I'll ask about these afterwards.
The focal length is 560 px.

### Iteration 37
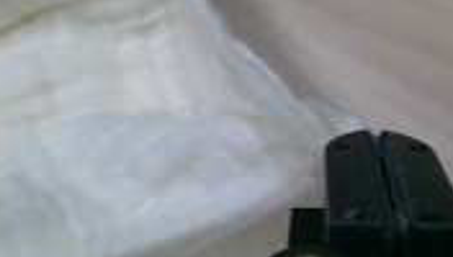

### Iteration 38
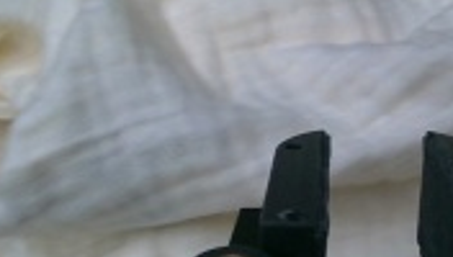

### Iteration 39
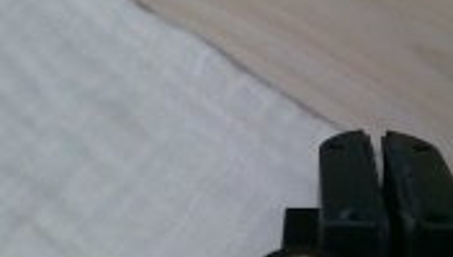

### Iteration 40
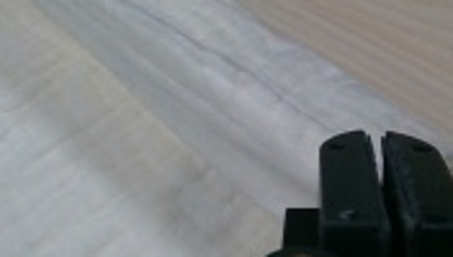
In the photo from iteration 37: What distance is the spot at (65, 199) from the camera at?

16.4 centimetres.

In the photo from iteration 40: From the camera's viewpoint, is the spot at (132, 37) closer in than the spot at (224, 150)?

No.

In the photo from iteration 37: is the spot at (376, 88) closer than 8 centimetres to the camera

No.

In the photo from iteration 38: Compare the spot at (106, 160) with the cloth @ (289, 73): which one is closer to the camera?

The spot at (106, 160).

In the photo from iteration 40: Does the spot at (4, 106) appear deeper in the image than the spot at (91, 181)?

Yes.

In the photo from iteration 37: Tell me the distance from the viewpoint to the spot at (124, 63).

19.8 centimetres.

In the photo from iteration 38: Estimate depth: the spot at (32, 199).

11.7 centimetres.

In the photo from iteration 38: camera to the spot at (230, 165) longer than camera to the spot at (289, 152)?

Yes.

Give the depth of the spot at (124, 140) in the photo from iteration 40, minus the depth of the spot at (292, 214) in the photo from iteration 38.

12.6 centimetres.

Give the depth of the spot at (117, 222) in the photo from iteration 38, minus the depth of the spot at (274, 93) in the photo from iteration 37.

-4.5 centimetres.

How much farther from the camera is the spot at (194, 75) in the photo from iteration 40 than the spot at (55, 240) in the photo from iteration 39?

5.5 centimetres.

